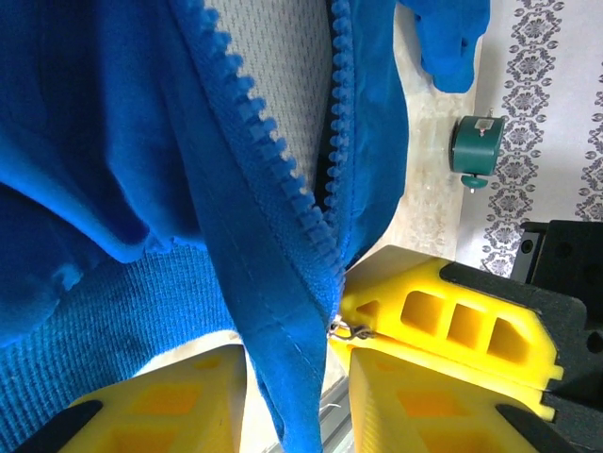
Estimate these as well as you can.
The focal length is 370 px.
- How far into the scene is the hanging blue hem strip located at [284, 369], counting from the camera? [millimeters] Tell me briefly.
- I'd estimate 90 millimetres.
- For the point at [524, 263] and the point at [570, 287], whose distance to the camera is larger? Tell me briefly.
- The point at [524, 263], it's more distant.
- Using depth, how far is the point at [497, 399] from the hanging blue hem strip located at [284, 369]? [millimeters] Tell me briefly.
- Approximately 46 millimetres.
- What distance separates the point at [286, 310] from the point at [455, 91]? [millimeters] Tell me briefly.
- 393 millimetres
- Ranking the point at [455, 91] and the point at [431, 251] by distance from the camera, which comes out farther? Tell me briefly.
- My answer is the point at [431, 251].
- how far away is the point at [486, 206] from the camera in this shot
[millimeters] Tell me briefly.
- 688 millimetres, roughly.
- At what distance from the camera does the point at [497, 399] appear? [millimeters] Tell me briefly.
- Somewhere near 66 millimetres.
